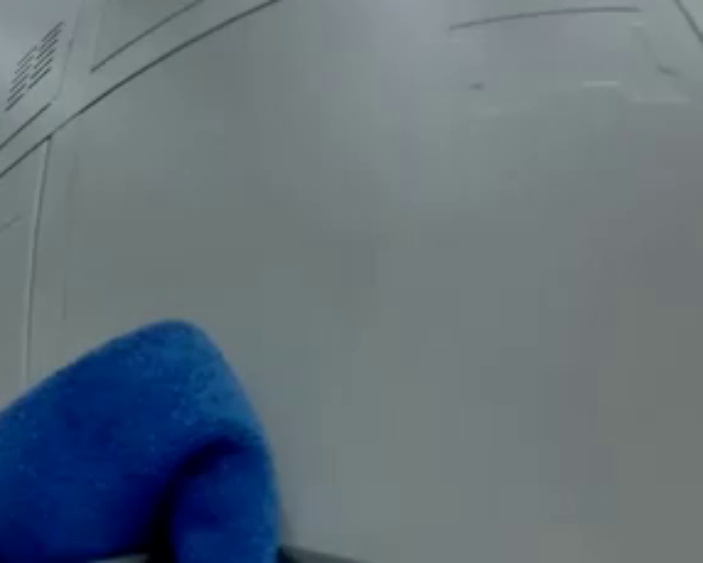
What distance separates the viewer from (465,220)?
10.8cm

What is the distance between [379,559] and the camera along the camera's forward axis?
3.44 inches

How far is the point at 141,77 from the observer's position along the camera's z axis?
0.529ft

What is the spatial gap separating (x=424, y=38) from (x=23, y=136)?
24.9 cm

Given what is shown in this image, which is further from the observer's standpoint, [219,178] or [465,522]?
[219,178]

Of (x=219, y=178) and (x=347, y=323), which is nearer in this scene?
(x=347, y=323)

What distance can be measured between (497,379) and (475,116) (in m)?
0.075

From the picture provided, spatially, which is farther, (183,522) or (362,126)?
(362,126)

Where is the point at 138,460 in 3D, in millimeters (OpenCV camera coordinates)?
(-48, 42, 70)

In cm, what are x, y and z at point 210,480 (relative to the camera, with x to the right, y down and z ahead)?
(-3.2, 4.7, 7.5)

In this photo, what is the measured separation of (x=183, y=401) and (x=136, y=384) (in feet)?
0.043

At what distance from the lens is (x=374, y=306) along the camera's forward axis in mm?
107

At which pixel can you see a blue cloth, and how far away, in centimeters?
[224, 561], 6.8 centimeters

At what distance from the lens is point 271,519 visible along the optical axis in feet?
0.266

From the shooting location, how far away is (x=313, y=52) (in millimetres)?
135

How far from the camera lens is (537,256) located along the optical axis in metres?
0.101

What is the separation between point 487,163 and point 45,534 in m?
0.152

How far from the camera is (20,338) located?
0.142m
